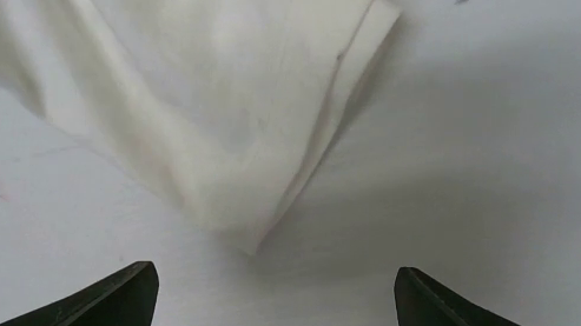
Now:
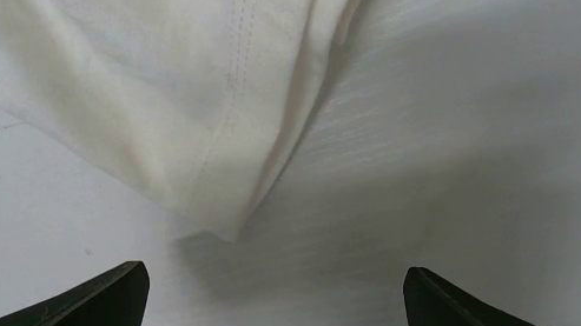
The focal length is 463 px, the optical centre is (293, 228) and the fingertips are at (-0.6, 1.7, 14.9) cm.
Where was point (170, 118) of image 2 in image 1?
[209, 150]
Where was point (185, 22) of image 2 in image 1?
[229, 78]
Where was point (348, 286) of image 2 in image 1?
[349, 285]
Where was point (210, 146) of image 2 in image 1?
[240, 174]
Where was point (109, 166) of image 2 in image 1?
[153, 187]
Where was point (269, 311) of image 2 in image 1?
[277, 311]
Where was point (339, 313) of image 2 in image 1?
[339, 312]
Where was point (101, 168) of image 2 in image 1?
[144, 188]
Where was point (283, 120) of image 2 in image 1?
[304, 156]
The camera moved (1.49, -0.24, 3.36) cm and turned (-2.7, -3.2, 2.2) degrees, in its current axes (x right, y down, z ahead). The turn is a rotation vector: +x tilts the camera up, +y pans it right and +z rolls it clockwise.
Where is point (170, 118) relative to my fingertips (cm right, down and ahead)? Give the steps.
Same point in image 1: (209, 150)
Lens distortion: small
Corrected for the turn = (209, 150) rotated by (2.7, 3.2, -2.2) degrees = (232, 131)
Parallax in x = 232 − 170 = 62 px
Pixels from centre = 232 − 293 = -61 px
Depth = (focal length × move right − pixels from centre × move ahead) / parallax = (463 × 1.49 − (-61) × 3.36) / 62 = (689.87 − (-204.96)) / 62 = 894.83 / 62 = 14.4 cm
Right of the camera = (x − centre x) × depth / focal length = (170 − 293) × 14.4 / 463 = -3.8 cm
Down from the camera = (y − centre y) × depth / focal length = (118 − 228) × 14.4 / 463 = -3.4 cm
Offset = (right, down, depth) − fingertips = (-3.8, -3.4, 14.4) − (-0.6, 1.7, 14.9) = (-3.2, -5.1, -0.5) cm
If I closed now, would that point be between the fingertips? no
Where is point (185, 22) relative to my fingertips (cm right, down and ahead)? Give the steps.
Same point in image 1: (229, 78)
Lens distortion: small
Corrected for the turn = (229, 78) rotated by (2.7, 3.2, -2.2) degrees = (248, 57)
Parallax in x = 248 − 185 = 63 px
Pixels from centre = 248 − 293 = -45 px
Depth = (focal length × move right − pixels from centre × move ahead) / parallax = (463 × 1.49 − (-45) × 3.36) / 63 = (689.87 − (-151.2)) / 63 = 841.07 / 63 = 13.4 cm
Right of the camera = (x − centre x) × depth / focal length = (185 − 293) × 13.4 / 463 = -3.1 cm
Down from the camera = (y − centre y) × depth / focal length = (22 − 228) × 13.4 / 463 = -6.0 cm
Offset = (right, down, depth) − fingertips = (-3.1, -6.0, 13.4) − (-0.6, 1.7, 14.9) = (-2.5, -7.7, -1.5) cm
If I closed now, would that point be between the fingertips? no
